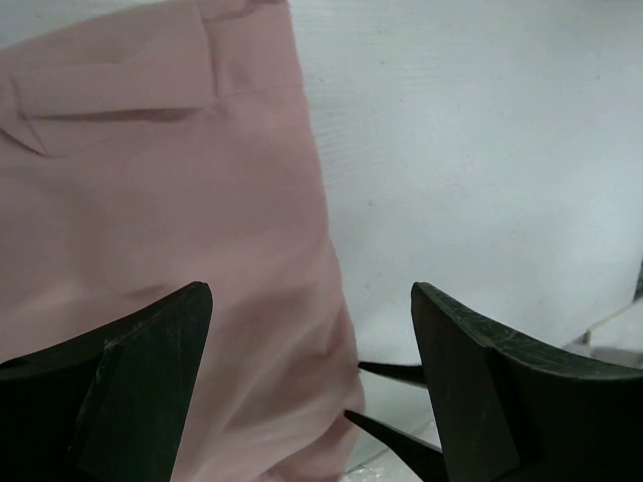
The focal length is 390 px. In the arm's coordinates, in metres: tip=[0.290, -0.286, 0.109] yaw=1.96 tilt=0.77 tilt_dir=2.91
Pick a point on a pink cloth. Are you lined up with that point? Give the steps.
Pink cloth: pixel (159, 163)
Going straight down, the gripper lands at: (242, 240)
Error right in the image ≈ -0.038 m
Error up in the image ≈ 0.044 m
Image right, in the arm's axes = (cos(yaw), sin(yaw)) = (cos(1.96), sin(1.96)) = (-0.379, 0.925)
Image up, in the arm's axes = (-sin(yaw), cos(yaw)) = (-0.925, -0.379)
Move = error right × image right + error up × image up = -0.038 × (-0.379, 0.925) + 0.044 × (-0.925, -0.379) = (-0.026, -0.052) m
Goal = tip + move = (0.290, -0.286) + (-0.026, -0.052) = (0.264, -0.338) m
Length of the move = √((-0.026)² + (-0.052)²) = 0.058 m
Lined up (within 0.02 m)? 0.058 ≥ 0.02, so no
